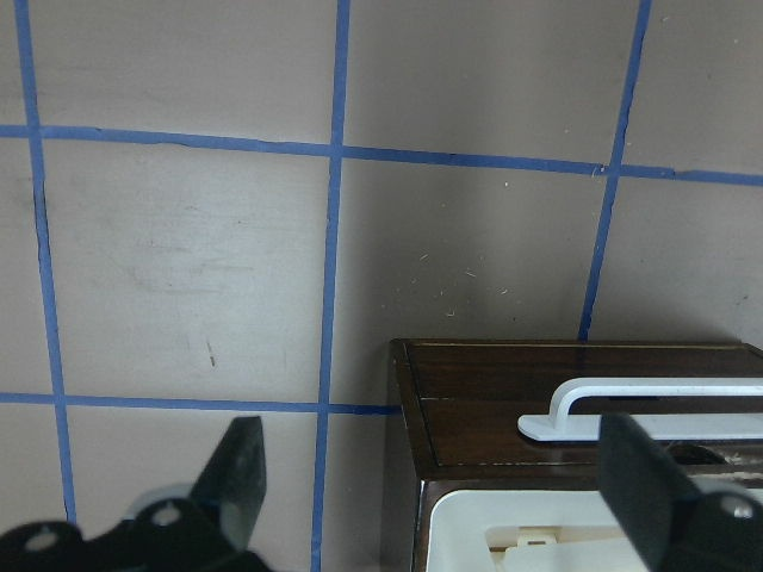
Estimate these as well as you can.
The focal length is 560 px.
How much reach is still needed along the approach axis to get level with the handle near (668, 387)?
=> 205 millimeters ahead.
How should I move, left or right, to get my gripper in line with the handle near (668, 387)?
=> The answer is right.
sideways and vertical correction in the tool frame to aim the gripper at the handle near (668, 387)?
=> It's 169 millimeters to the right and 73 millimeters down in the gripper's frame.
